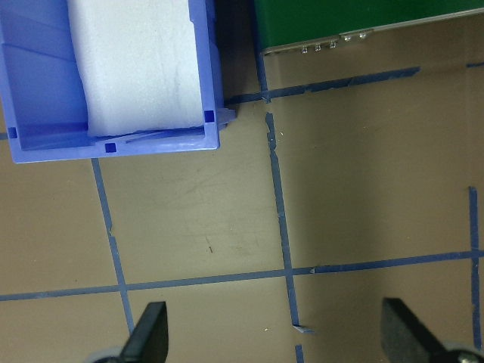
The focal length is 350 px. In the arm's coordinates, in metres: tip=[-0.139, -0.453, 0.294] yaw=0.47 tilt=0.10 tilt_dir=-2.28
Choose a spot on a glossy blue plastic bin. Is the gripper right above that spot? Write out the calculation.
Glossy blue plastic bin: at (41, 86)
Spot straight below the gripper: (275, 192)
Offset right in the picture ≈ -0.235 m
Offset up in the picture ≈ 0.131 m
Picture right, in the arm's axes = (cos(yaw), sin(yaw)) = (cos(0.47), sin(0.47)) = (0.892, 0.453)
Picture up, in the arm's axes = (-sin(yaw), cos(yaw)) = (-0.453, 0.892)
Move = offset right * picture right + offset up * picture up = -0.235 * (0.892, 0.453) + 0.131 * (-0.453, 0.892) = (-0.269, 0.010) m
Target = tip + move = (-0.139, -0.453) + (-0.269, 0.010) = (-0.408, -0.443) m
Distance to move = sqrt((-0.269)^2 + 0.010^2) = 0.269 m
Lined up (within 0.02 m)? 0.269 >= 0.02, so no
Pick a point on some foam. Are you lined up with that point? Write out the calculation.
Foam: at (134, 48)
Spot straight below the gripper: (275, 192)
Offset right in the picture ≈ -0.156 m
Offset up in the picture ≈ 0.176 m
Picture right, in the arm's axes = (cos(yaw), sin(yaw)) = (cos(0.47), sin(0.47)) = (0.892, 0.453)
Picture up, in the arm's axes = (-sin(yaw), cos(yaw)) = (-0.453, 0.892)
Move = offset right * picture right + offset up * picture up = -0.156 * (0.892, 0.453) + 0.176 * (-0.453, 0.892) = (-0.219, 0.086) m
Target = tip + move = (-0.139, -0.453) + (-0.219, 0.086) = (-0.358, -0.367) m
Distance to move = sqrt((-0.219)^2 + 0.086^2) = 0.235 m
Lined up (within 0.02 m)? 0.235 >= 0.02, so no
